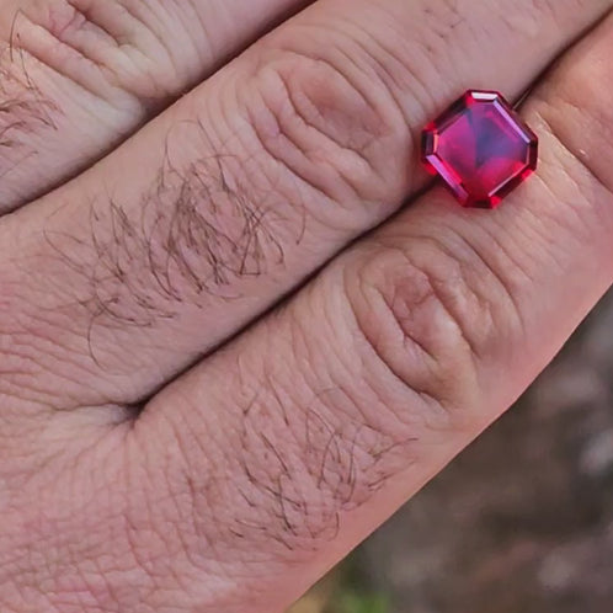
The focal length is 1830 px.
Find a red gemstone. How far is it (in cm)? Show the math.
Location: (480, 148)
Edges: (443, 112), (515, 185)
Apparent span = √((515 - 443)² + (185 - 112)²) = 103 px
Actual span ≈ 1.0 cm
Distance from the camera = focal length · actual span / apparent span = 1830 · 1.0 / 103 = 17.8 cm
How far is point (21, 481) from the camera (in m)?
0.181
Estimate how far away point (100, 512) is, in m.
0.180
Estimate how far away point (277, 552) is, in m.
0.180
